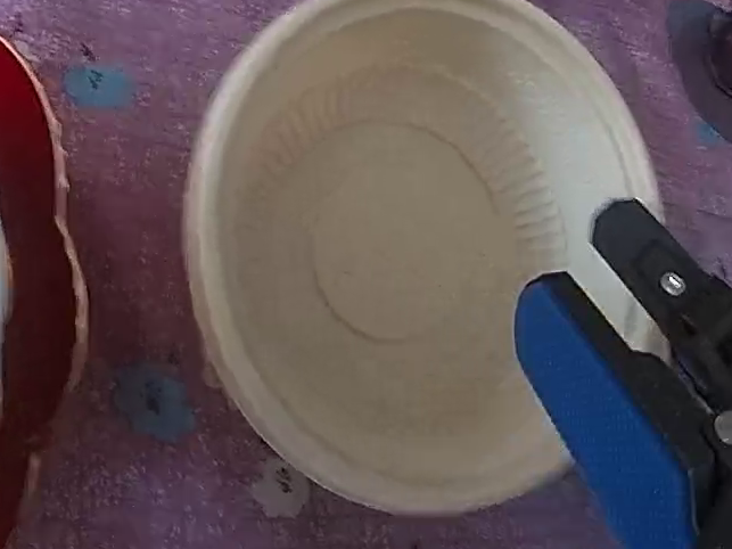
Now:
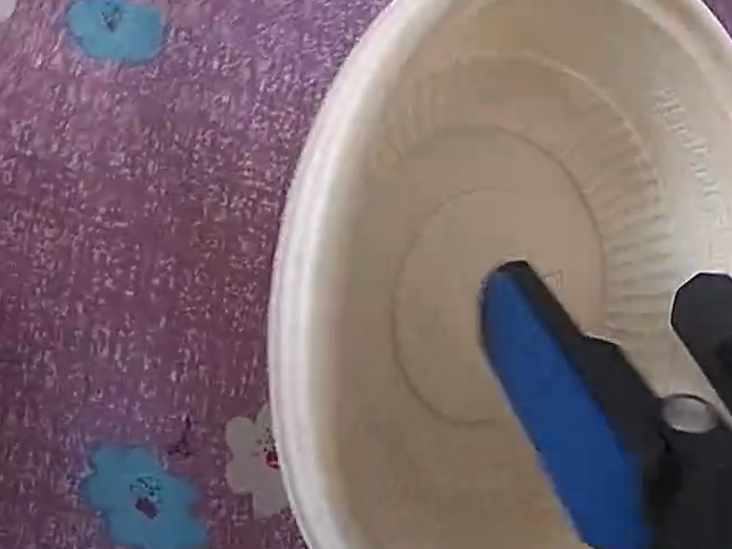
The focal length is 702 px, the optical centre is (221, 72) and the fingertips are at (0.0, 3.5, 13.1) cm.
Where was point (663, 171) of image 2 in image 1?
[528, 133]
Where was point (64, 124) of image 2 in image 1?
[70, 155]
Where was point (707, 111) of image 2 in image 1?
[553, 83]
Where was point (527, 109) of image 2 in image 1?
[404, 104]
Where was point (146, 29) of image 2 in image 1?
[120, 86]
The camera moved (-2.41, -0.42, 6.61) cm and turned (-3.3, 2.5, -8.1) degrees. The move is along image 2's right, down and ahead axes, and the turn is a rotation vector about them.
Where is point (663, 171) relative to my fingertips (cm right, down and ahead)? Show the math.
Match in image 1: (528, 133)
Lens distortion: too large to triangulate
Depth by eye ≈ 15.3 cm
Right of the camera ≈ 11.3 cm
Down from the camera ≈ 2.5 cm
Offset = (right, down, depth) - fingertips = (11.3, 2.5, 15.3) - (0.0, 3.5, 13.1) = (11.3, -1.0, 2.2) cm
Between the fingers? no
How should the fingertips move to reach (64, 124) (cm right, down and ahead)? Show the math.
Match in image 1: (70, 155)
Lens distortion: small
Corrected for the turn = (70, 155) rotated by (3.3, -2.5, 8.1) degrees = (31, 91)
Shift in x = 31 - 64 = -33 px
Pixels from centre = 31 - 221 = -190 px
Depth = (focal length * move right - pixels from centre * move ahead) / shift = (702 * (-2.41) - (-190) * 6.61) / (-33) = (-1691.82 - (-1255.9)) / (-33) = -435.92 / (-33) = 13.2 cm
Right of the camera = (x - centre x) * depth / focal length = (64 - 221) * 13.2 / 702 = -3.0 cm
Down from the camera = (y - centre y) * depth / focal length = (124 - 72) * 13.2 / 702 = 1.0 cm
Offset = (right, down, depth) - fingertips = (-3.0, 1.0, 13.2) - (0.0, 3.5, 13.1) = (-3.0, -2.5, 0.1) cm
Between the fingers? no
